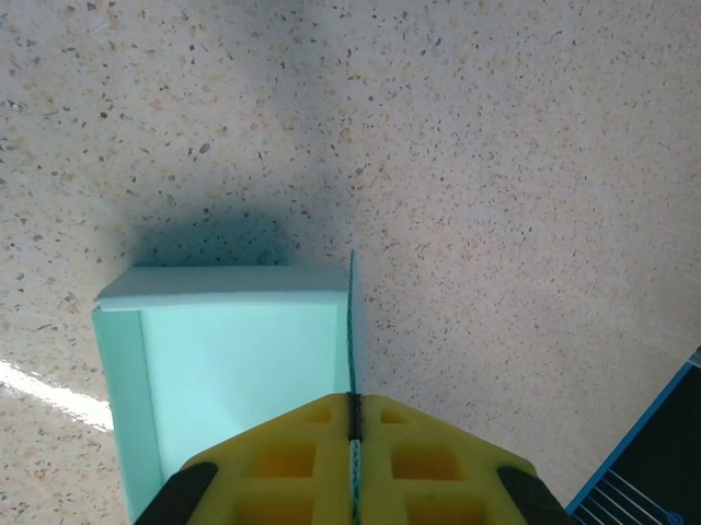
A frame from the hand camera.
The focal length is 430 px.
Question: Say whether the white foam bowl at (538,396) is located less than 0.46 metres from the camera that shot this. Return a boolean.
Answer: I don't see a white foam bowl.

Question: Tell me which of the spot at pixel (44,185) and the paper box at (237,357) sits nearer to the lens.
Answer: The spot at pixel (44,185)

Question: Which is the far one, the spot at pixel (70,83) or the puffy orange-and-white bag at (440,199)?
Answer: The camera can't see the puffy orange-and-white bag from here.

